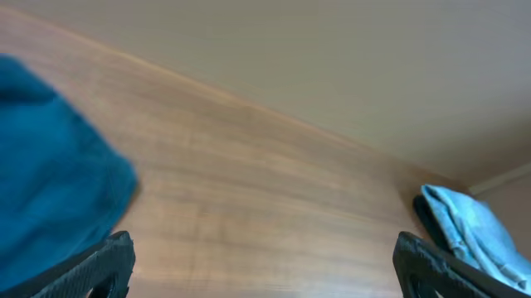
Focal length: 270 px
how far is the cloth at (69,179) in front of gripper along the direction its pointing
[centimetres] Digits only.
13
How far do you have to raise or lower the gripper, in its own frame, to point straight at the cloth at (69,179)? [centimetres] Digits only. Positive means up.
-6
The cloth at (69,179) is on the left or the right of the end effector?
left
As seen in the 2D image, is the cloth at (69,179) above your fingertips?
yes
